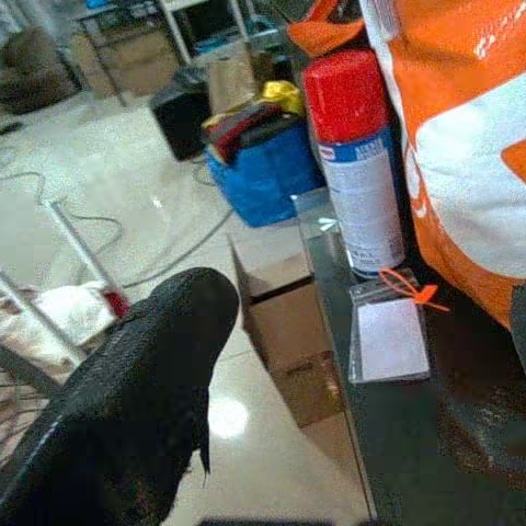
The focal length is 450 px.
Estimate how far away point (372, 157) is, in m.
0.349
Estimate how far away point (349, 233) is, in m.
0.418
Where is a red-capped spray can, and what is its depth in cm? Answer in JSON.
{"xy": [343, 82], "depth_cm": 31.3}
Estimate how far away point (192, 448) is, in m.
0.076
